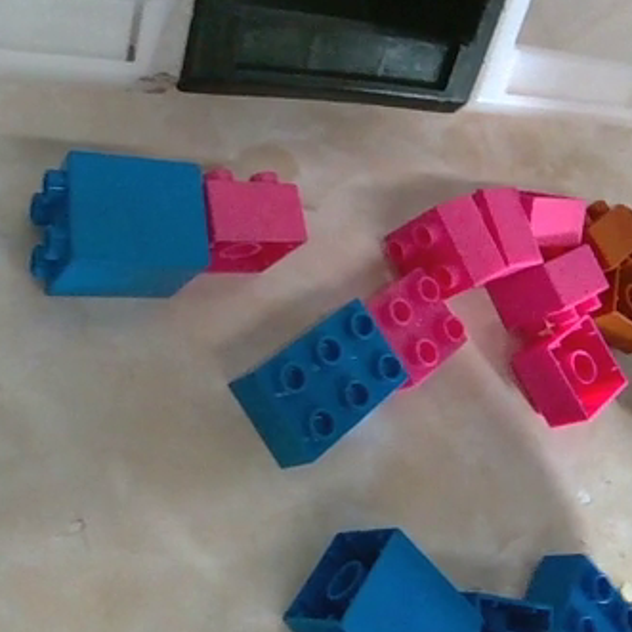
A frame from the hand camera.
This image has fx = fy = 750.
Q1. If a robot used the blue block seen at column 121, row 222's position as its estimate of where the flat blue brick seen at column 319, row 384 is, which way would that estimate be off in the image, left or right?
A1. left

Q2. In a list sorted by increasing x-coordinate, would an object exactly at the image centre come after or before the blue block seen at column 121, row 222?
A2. after

